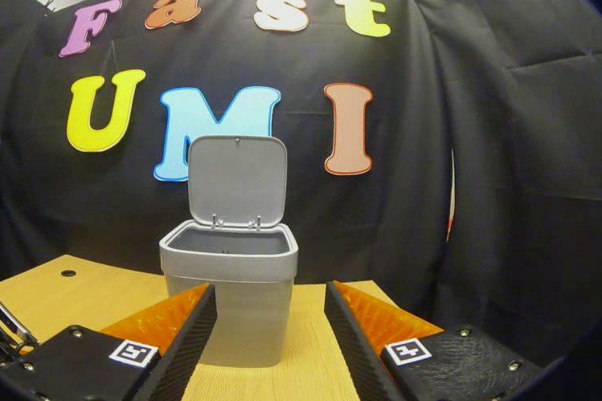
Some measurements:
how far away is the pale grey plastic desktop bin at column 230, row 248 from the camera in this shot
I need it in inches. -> roughly 19.6 in
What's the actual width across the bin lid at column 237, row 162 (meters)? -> roughly 0.189 m
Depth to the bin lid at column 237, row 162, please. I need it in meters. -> roughly 0.481 m
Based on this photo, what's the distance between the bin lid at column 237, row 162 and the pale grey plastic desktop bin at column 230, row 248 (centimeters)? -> roughly 19.6 cm
